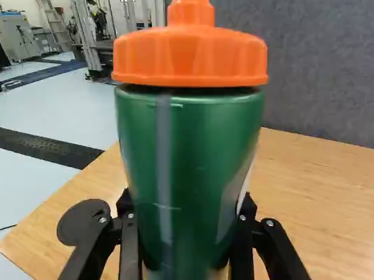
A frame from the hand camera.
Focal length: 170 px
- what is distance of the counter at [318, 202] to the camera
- 353 mm
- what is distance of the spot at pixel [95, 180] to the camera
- 386 mm
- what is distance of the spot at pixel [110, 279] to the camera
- 236 mm
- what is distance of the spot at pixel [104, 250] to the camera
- 107 mm
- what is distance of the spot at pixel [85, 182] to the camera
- 381 mm
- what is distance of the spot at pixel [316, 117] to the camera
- 552 mm
